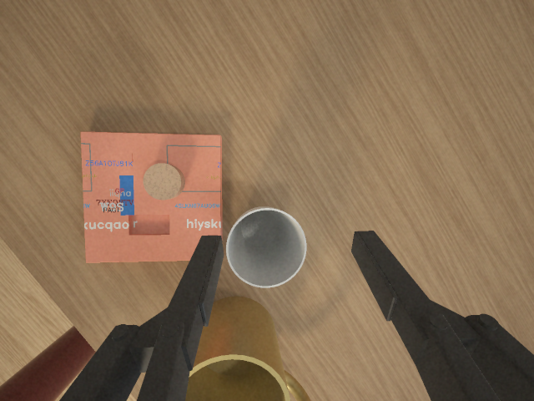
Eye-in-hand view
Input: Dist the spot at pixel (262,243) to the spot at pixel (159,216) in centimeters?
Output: 9.1
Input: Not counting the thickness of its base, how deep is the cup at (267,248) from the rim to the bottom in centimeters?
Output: 6.9
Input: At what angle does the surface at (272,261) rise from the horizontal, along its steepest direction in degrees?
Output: 84
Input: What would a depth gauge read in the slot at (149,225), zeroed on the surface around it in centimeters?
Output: 0.5
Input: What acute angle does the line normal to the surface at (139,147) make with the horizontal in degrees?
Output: 90
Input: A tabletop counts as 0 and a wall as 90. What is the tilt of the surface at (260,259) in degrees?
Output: 83
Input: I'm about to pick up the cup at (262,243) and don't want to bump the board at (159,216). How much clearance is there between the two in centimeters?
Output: 1.4
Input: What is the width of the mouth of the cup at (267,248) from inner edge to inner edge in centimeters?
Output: 4.7
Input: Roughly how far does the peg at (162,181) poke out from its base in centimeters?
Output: 1.2
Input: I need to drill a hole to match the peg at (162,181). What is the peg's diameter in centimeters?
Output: 2.8
